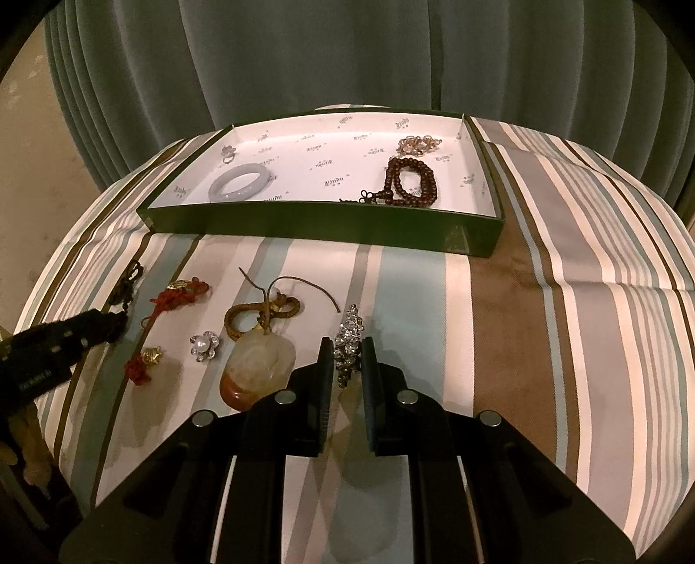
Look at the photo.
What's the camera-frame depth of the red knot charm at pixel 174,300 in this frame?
about 16.6 cm
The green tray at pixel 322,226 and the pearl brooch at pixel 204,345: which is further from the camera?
the green tray
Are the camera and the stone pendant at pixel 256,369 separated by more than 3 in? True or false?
true
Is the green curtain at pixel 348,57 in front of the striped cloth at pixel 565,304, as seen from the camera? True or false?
false
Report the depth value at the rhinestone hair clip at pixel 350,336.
about 12.6 cm
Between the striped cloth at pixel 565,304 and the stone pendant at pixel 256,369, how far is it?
about 19.1 cm
